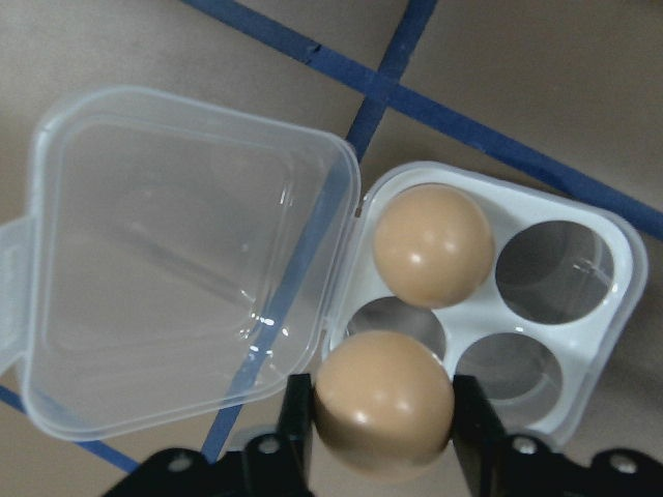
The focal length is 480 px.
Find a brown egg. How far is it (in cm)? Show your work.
Location: (433, 247)
Endpoints: (389, 202), (475, 288)
Size in pixels = sqrt((475 - 389)^2 + (288 - 202)^2) = 122 px
True size: about 4.2 cm
Depth = focal length * true size / size in pixels = 480 * 4.2 / 122 = 16.5 cm
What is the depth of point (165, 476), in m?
0.10
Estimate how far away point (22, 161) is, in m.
0.23
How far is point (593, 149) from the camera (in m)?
0.19
